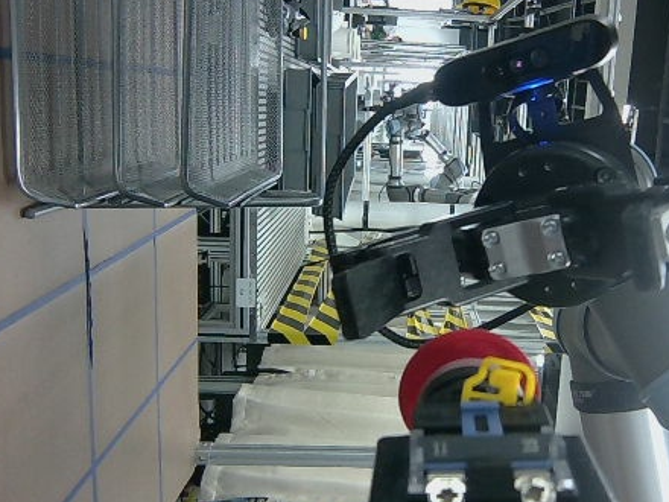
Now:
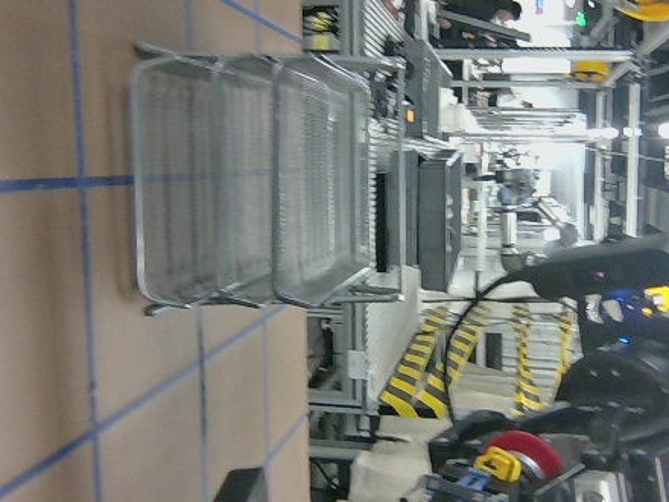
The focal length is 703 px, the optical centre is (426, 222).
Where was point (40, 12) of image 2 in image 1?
out of view
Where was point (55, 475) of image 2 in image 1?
out of view
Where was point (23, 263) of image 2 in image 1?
out of view
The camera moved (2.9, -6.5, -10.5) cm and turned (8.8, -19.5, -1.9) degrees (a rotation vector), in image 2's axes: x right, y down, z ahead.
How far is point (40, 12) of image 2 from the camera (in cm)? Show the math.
In image 1: out of view, so can't triangulate
Estimated depth ≈ 47.6 cm
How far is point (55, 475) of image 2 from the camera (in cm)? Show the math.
In image 1: out of view, so can't triangulate
Estimated depth ≈ 51.5 cm
